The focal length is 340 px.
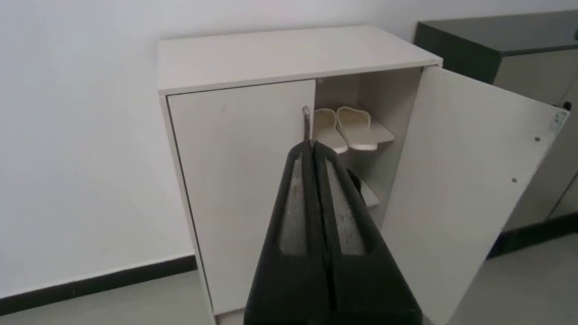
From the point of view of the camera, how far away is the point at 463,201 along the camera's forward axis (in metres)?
0.638

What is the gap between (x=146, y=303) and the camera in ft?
3.178

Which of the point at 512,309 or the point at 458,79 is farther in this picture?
the point at 512,309

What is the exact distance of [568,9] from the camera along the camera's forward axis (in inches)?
37.72

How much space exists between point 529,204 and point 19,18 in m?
1.351

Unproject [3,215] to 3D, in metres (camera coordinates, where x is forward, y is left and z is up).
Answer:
(0.769, 0.669, -0.123)

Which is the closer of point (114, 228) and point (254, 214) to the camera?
point (254, 214)

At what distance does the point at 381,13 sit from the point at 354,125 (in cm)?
27.6

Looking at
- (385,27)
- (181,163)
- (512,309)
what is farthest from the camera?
(512,309)

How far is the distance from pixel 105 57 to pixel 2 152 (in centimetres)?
30.7

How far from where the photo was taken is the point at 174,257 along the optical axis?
3.305ft

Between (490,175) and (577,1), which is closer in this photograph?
(490,175)

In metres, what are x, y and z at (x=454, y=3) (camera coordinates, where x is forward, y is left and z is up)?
(0.835, -0.413, 0.395)

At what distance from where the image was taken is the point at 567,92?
0.769 metres

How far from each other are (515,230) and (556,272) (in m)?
0.317

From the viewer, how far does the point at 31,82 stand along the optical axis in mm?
641

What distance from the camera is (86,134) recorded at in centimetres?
72.7

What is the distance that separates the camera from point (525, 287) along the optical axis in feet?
3.873

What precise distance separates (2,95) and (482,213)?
3.070 ft

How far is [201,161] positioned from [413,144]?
0.424 metres

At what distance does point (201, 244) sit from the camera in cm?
64.2

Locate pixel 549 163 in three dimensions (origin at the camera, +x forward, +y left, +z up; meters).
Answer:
(0.916, -0.716, -0.002)

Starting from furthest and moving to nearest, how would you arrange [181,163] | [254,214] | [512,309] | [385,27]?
[512,309]
[385,27]
[254,214]
[181,163]
